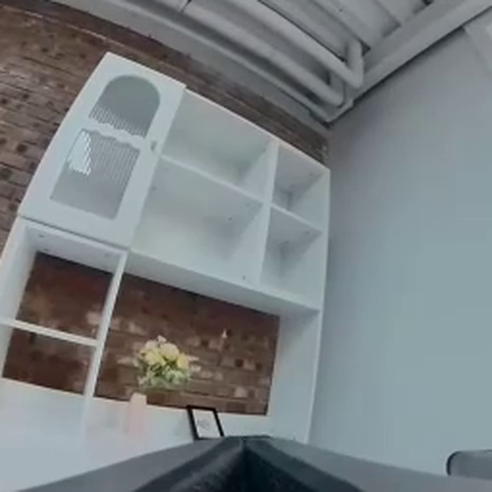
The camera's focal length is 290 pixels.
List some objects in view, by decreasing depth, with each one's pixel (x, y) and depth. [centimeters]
white cabinet: [296, 242], 121.2 cm
white cabinet: [209, 139], 108.8 cm
white cabinet: [191, 218], 108.1 cm
black picture frame: [201, 419], 92.2 cm
flower vase: [137, 406], 78.5 cm
white cabinet: [95, 176], 70.3 cm

